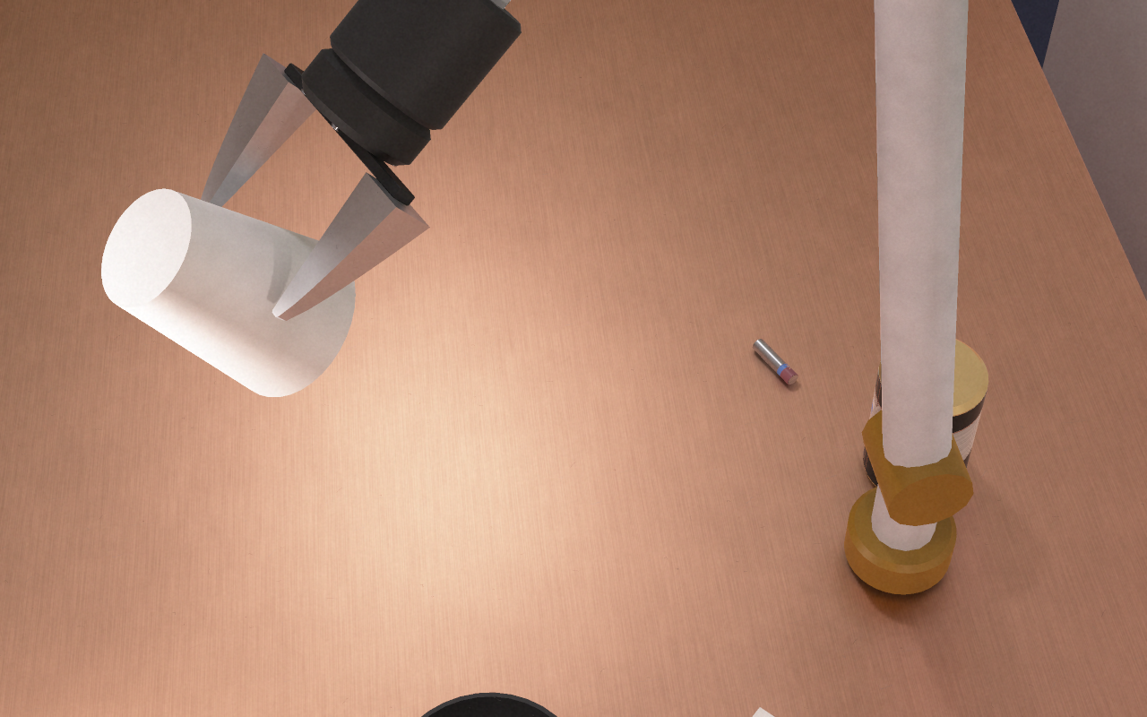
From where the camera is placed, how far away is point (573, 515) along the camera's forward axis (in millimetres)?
1188

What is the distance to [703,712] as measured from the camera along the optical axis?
1.086m

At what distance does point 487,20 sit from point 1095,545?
62.9 cm

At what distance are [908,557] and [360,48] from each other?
547 mm

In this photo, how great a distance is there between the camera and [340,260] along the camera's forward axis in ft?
2.562

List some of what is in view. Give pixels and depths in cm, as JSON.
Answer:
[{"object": "cup", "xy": [223, 289], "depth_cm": 79.6}]

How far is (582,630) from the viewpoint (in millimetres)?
1128

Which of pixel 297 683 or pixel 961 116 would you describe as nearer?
pixel 961 116

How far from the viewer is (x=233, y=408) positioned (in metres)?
1.260

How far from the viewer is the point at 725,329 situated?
1296 mm

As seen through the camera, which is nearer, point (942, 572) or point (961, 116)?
point (961, 116)

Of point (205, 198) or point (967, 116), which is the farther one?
point (967, 116)

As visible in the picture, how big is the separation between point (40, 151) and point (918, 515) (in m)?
0.839

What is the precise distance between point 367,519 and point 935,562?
0.401 m

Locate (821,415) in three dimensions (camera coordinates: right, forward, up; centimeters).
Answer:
(18.6, 124.0, -4.3)

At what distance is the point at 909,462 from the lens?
104.3 cm

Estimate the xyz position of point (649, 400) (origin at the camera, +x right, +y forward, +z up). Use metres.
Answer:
(0.058, 1.254, -0.032)

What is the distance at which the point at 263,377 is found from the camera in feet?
2.769
